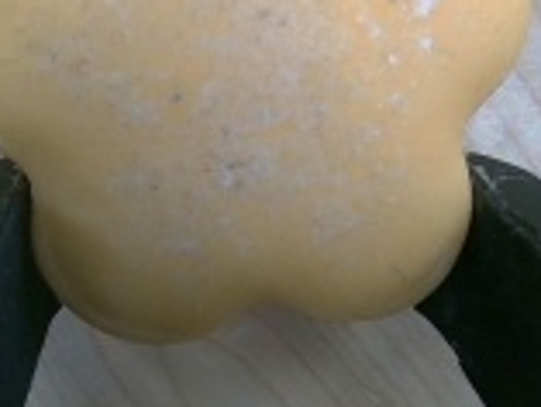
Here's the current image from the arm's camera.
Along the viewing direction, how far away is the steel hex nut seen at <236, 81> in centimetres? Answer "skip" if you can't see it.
skip

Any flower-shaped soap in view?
yes

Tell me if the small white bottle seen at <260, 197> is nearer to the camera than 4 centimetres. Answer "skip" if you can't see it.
skip

